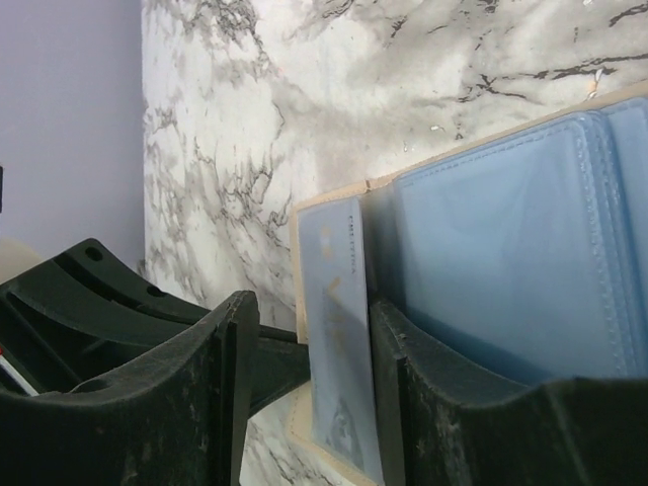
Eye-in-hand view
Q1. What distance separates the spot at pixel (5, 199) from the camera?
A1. About 54.9 cm

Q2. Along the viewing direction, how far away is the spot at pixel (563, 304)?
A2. About 8.8 cm

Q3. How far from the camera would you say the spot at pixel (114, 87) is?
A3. About 56.5 cm

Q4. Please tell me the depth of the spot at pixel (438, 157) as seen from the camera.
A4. About 12.3 cm

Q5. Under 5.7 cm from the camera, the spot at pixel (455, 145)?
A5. No

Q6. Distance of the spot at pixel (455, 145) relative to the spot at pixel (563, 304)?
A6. About 5.1 cm

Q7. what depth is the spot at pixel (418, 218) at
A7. About 12.4 cm

